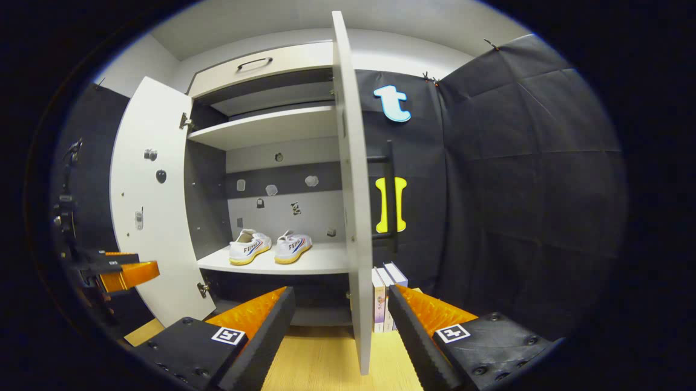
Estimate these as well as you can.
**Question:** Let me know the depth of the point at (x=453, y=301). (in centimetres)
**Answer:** The camera is 84.2 cm from the point at (x=453, y=301).

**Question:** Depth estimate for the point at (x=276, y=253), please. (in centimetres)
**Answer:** Estimated at 45.5 cm.

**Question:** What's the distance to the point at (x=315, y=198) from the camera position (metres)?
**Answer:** 0.701 m or so.

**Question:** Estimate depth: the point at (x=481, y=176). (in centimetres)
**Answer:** The camera is 76.4 cm from the point at (x=481, y=176).

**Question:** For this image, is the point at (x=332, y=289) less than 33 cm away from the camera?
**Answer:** Nope

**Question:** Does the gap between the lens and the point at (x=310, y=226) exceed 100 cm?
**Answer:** Nope

